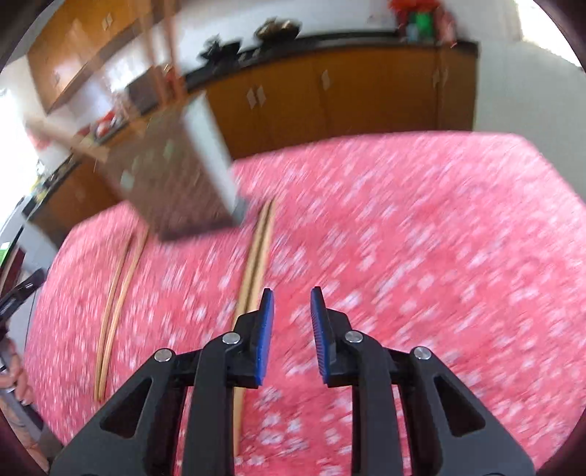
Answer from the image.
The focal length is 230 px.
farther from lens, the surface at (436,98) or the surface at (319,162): surface at (436,98)
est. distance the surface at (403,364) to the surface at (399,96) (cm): 153.3
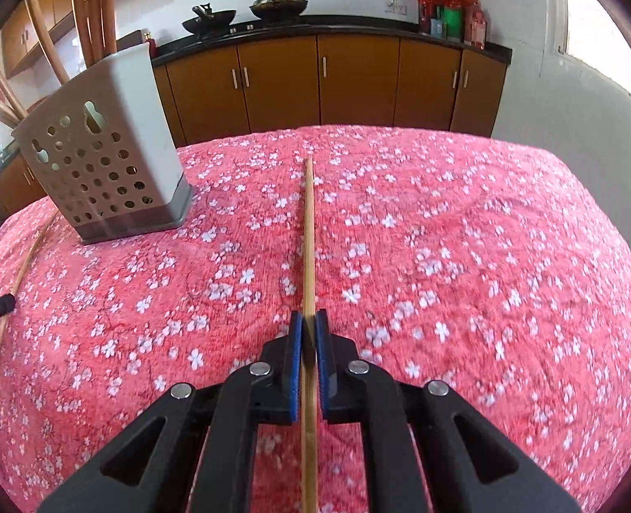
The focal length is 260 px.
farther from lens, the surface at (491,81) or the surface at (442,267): surface at (491,81)
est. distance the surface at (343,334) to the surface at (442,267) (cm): 7.9
